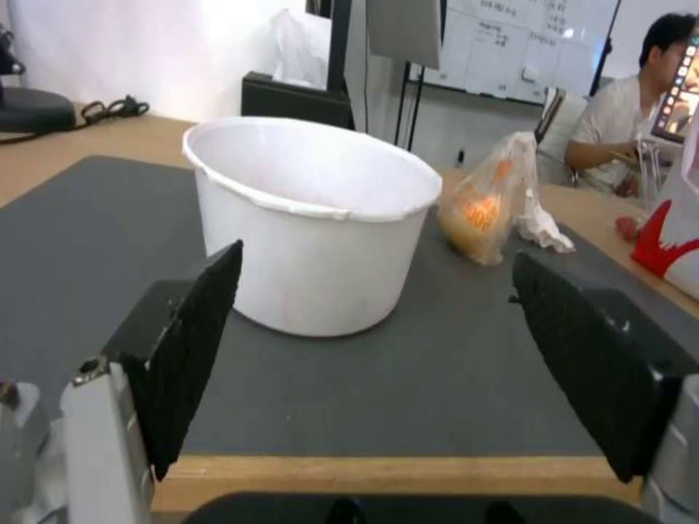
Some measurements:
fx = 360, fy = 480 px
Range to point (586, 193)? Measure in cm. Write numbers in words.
Ninety-one centimetres.

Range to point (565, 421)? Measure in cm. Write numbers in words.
Twenty-seven centimetres.

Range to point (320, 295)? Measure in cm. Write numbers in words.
Twenty-seven centimetres.

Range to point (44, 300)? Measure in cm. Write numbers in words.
Twenty-seven centimetres.

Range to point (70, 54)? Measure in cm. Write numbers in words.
Sixty-nine centimetres.

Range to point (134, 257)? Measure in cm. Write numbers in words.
Thirty-three centimetres.

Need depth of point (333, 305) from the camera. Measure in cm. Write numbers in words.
Twenty-eight centimetres.

